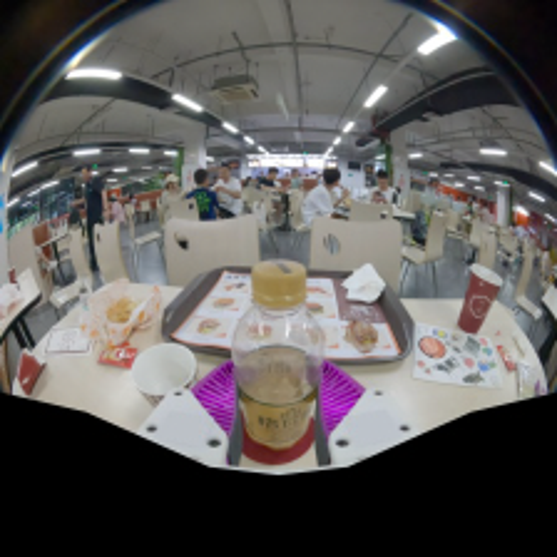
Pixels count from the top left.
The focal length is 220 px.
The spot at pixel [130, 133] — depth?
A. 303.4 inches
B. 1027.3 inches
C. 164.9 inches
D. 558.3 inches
C.
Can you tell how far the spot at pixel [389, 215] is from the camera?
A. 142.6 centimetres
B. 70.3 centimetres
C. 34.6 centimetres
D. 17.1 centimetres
A.
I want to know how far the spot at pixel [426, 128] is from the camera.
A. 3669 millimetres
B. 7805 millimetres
A.
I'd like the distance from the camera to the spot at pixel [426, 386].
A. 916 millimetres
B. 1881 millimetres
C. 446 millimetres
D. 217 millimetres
D.
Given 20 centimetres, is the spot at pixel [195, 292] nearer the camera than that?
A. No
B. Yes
A.
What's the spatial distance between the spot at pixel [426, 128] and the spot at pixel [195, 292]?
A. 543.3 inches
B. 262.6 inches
B.
